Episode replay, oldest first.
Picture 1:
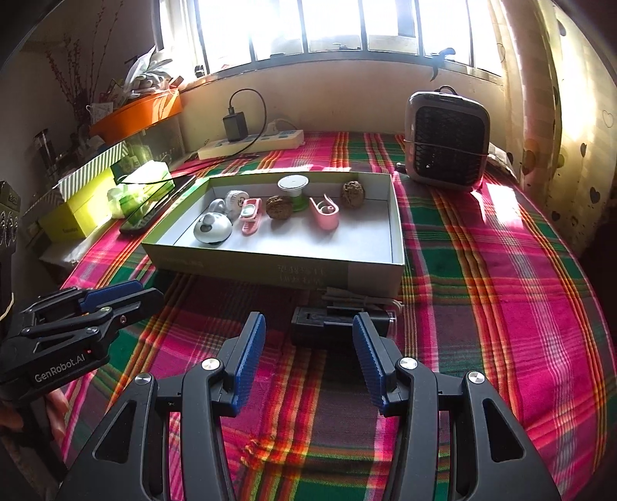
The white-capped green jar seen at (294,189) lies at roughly 24cm from the camera.
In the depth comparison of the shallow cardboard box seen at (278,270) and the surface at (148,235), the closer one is the shallow cardboard box seen at (278,270).
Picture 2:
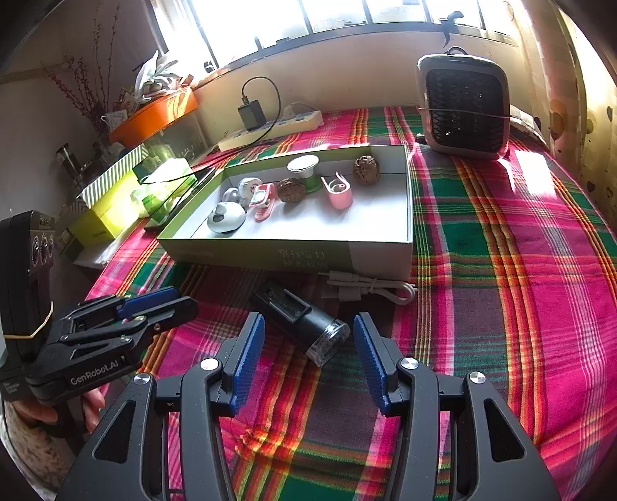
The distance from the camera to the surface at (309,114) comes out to 44cm.
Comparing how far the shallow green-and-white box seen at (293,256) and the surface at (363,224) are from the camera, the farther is the surface at (363,224).
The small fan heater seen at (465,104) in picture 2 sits 18cm from the camera.
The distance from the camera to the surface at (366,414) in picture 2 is 10cm.
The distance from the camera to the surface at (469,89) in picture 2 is 16cm.
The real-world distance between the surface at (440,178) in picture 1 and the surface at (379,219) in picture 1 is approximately 12cm.
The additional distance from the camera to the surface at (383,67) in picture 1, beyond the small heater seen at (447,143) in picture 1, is 16cm.
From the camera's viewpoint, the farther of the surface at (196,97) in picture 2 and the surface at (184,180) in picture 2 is the surface at (196,97) in picture 2.
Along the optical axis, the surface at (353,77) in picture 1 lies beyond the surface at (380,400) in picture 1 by 36cm.
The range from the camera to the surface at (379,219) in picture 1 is 24cm.
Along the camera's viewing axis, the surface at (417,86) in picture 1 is 40cm out.
